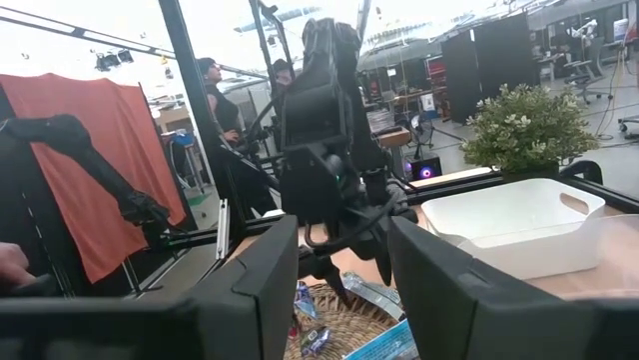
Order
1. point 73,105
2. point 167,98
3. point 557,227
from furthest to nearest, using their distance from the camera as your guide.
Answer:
1. point 167,98
2. point 73,105
3. point 557,227

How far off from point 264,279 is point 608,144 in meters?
4.72

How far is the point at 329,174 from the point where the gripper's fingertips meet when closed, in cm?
20.4

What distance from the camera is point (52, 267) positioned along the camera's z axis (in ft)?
6.63

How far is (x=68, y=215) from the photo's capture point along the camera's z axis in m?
2.16

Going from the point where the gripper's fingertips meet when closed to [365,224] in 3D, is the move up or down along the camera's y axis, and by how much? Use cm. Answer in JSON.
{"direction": "down", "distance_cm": 3.2}

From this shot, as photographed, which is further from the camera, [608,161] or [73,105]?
[608,161]

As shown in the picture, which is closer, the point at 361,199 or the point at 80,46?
the point at 361,199

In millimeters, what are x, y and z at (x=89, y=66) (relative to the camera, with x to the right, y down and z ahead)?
(-2191, -1070, 3065)

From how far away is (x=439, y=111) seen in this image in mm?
4628

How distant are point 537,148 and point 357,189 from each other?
311mm

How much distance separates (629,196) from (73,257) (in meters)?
2.77

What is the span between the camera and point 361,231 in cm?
34.7

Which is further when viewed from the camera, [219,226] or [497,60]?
[497,60]

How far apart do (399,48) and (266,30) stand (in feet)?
7.21

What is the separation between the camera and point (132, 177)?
2797 mm

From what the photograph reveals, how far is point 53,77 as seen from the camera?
7.206 ft

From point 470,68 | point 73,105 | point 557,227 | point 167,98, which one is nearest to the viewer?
point 557,227

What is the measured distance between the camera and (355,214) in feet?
1.22

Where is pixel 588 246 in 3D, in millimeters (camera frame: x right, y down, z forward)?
(320, 80, 377)

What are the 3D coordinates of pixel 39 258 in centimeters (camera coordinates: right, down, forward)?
(-170.6, 49.1, 195.9)

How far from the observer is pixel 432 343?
2.96 inches

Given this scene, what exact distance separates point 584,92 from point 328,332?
17.064ft

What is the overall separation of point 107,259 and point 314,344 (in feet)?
8.49

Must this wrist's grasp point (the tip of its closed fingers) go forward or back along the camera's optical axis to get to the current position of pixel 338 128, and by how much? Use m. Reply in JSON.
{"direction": "forward", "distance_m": 0.257}

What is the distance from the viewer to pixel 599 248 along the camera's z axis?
0.38 m

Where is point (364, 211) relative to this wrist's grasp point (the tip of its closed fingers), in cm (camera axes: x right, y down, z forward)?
(4.5, 2.1, 27.3)
